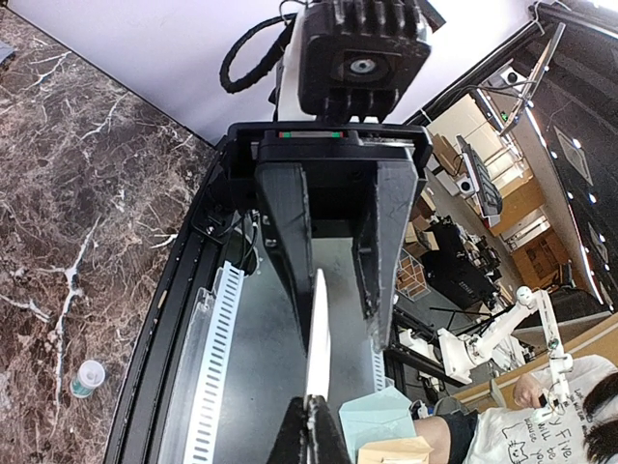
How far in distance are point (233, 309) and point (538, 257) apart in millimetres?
5958

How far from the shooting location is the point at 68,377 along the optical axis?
269mm

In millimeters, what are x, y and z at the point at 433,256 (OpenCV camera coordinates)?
(1435, 255, 3405)

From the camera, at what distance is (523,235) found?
4811 mm

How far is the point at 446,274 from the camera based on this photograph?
3.328m

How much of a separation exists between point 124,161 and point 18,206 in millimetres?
201

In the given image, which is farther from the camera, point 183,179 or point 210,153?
point 210,153

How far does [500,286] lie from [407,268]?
6.981 feet

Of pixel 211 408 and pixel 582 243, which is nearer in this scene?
pixel 211 408

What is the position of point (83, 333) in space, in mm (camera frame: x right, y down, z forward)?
(-247, 115, 310)

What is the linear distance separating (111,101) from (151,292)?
1.292 ft

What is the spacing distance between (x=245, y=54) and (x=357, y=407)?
70.9 cm

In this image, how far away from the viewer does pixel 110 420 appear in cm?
27.6

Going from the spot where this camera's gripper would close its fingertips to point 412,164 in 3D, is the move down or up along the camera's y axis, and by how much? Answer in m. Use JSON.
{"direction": "up", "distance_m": 0.086}

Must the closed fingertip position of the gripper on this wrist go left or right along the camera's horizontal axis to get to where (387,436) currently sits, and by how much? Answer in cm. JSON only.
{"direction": "right", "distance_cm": 16.1}

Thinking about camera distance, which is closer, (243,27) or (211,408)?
(211,408)

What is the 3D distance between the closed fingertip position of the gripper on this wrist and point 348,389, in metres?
0.526

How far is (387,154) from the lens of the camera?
0.491 feet

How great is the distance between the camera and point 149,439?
0.294 m

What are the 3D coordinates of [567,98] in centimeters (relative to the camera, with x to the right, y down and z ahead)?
(357.2, -180.8, 318.2)

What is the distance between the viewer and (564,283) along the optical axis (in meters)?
2.079

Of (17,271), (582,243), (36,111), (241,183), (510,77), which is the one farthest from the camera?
(582,243)

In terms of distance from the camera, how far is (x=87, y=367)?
226mm

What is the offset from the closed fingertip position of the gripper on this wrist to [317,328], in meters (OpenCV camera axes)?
(0.003, -0.023, 0.014)

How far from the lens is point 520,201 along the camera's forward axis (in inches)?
187.31

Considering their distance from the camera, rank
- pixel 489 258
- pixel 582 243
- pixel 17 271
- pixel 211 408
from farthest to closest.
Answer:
1. pixel 582 243
2. pixel 489 258
3. pixel 211 408
4. pixel 17 271

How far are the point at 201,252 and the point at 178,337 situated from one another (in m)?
0.153
